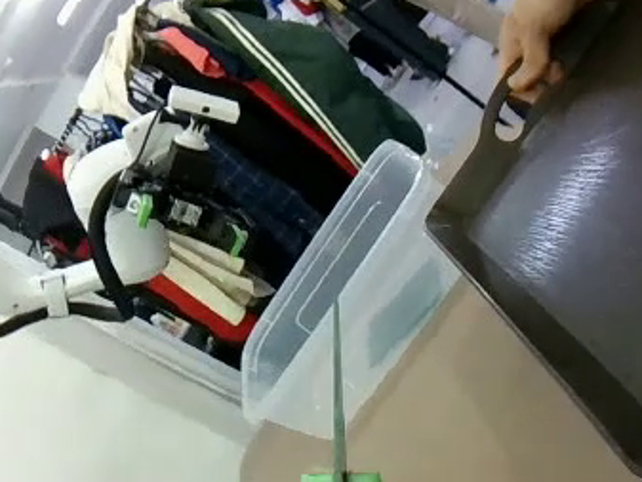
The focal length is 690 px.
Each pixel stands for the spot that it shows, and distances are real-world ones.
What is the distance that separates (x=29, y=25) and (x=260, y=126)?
3.339m

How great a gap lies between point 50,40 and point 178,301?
149.61 inches

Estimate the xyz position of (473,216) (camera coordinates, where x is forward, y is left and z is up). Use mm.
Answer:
(567, -127, 22)

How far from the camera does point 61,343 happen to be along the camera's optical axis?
184.5 cm

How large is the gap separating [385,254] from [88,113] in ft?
5.108

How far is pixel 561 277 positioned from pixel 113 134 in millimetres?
1729

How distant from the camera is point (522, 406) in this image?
0.487 metres

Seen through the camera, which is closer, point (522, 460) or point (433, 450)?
point (522, 460)

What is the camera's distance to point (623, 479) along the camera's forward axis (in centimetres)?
35.9

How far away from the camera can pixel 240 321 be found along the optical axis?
6.693 feet

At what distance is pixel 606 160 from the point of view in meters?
0.427

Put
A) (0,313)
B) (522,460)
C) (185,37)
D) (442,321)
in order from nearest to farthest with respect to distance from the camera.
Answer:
1. (522,460)
2. (442,321)
3. (0,313)
4. (185,37)

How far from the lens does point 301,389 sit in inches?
26.82

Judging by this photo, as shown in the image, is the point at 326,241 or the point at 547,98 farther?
the point at 326,241

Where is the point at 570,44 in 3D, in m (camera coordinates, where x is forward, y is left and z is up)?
(0.517, -0.199, 0.162)

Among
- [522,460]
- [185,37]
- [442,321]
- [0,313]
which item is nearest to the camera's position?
[522,460]

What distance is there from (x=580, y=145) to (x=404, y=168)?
33.4 cm

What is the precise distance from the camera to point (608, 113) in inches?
17.76

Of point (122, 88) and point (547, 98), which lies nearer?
point (547, 98)

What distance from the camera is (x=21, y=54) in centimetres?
450.0

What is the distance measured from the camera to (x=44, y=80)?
5.412 m

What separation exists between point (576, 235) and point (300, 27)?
1.492 m

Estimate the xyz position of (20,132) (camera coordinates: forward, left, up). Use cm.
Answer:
(551.3, 257.7, 98.4)
